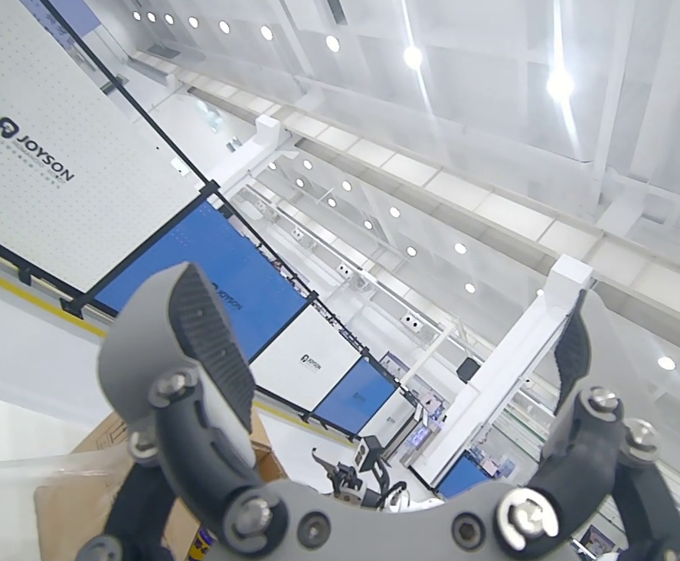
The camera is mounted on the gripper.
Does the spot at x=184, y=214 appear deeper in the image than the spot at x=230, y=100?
No
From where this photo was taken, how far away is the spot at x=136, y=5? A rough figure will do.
44 ft
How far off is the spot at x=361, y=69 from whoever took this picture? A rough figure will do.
33 ft
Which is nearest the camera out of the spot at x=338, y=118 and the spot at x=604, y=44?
The spot at x=604, y=44
